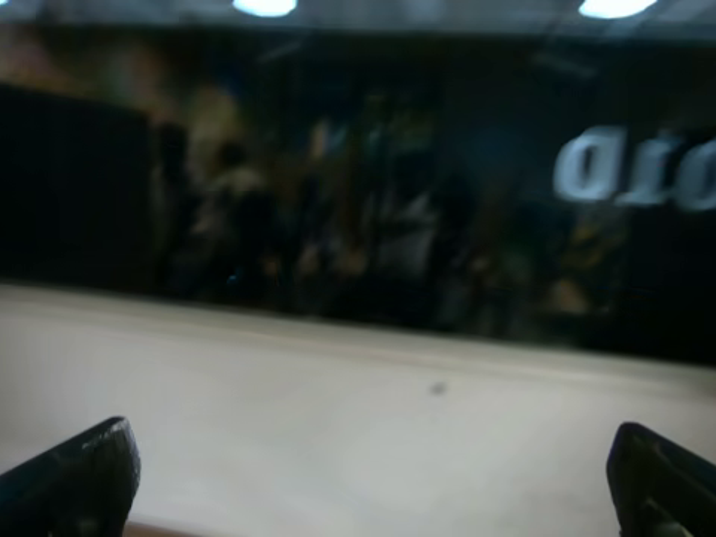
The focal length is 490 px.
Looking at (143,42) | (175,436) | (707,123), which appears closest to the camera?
(707,123)

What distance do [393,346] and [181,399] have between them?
1.192ft

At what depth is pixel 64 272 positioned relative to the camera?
79.8 centimetres

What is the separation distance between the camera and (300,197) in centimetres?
69.9

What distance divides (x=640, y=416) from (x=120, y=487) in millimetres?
730

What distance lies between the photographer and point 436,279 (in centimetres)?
67.9

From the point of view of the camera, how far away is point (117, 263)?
77.7 centimetres

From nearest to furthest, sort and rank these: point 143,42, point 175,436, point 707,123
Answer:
point 707,123 < point 143,42 < point 175,436

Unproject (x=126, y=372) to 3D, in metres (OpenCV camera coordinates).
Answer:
(-0.384, 0.172, 0.805)

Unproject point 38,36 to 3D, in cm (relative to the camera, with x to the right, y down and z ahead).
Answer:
(-49.0, -35.6, 74.2)

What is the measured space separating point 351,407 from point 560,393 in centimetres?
30.2

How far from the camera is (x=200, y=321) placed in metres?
0.76

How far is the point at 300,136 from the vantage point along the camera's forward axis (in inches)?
26.93

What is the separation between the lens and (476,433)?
2.313 feet

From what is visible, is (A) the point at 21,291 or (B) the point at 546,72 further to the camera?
(A) the point at 21,291

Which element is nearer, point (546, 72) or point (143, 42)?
point (546, 72)

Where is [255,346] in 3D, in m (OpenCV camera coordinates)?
(-0.157, 0.121, 0.751)

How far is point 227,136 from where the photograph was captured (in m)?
0.71

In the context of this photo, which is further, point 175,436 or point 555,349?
point 175,436

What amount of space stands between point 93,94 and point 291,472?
0.66m

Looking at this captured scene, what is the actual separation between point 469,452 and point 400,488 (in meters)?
0.12

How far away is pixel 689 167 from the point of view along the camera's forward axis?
589 millimetres

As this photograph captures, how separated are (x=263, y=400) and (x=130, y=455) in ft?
2.29
